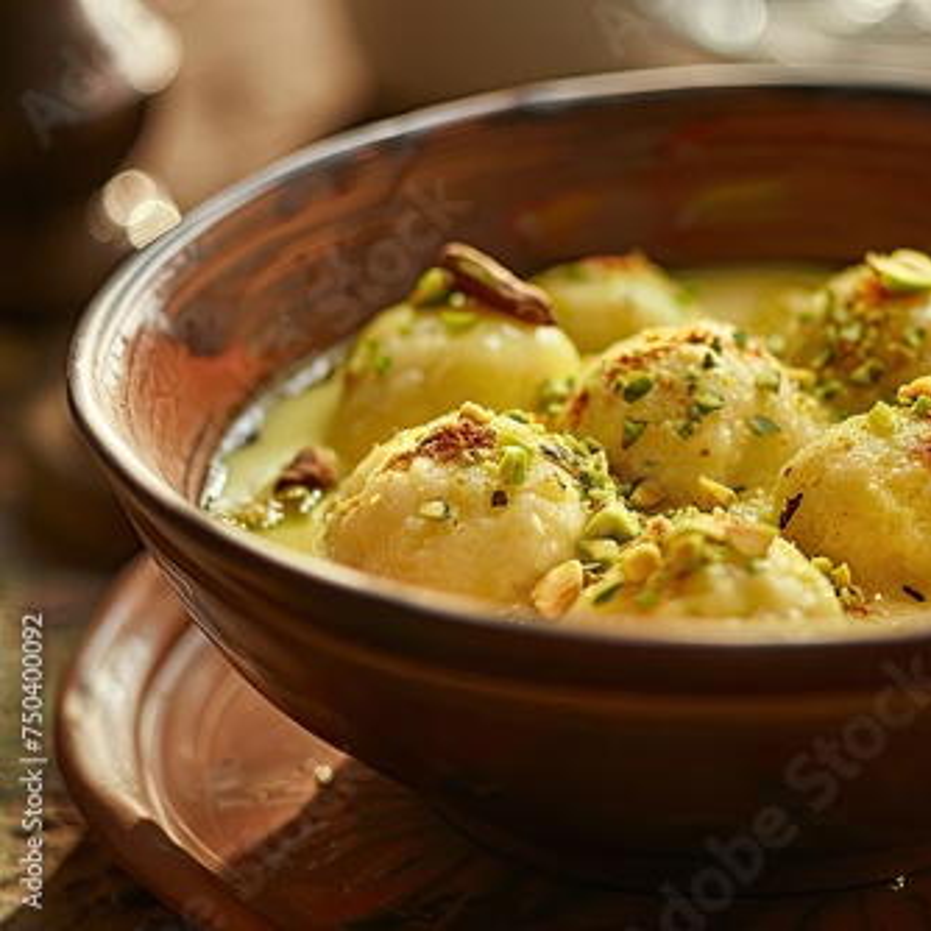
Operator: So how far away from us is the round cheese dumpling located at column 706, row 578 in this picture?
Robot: That's 38.2 centimetres.
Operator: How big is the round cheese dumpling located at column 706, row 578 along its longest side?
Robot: Estimated 3.8 centimetres.
